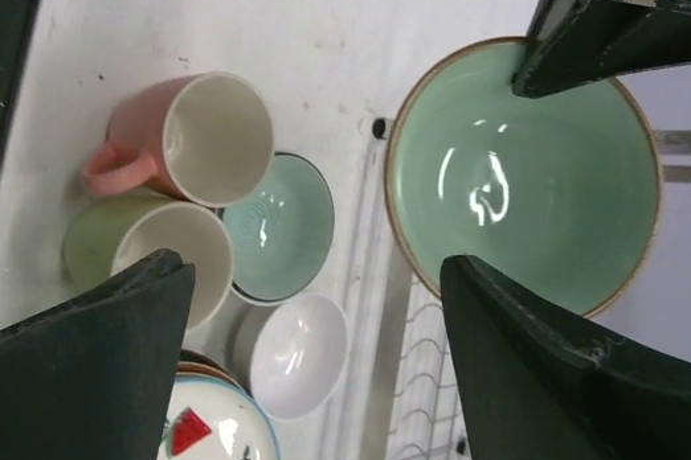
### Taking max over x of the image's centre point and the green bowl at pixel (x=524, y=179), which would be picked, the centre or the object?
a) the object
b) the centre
a)

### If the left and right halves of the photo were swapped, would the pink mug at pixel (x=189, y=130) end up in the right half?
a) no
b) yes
b)

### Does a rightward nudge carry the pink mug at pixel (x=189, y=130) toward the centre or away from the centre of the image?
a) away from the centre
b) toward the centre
b)

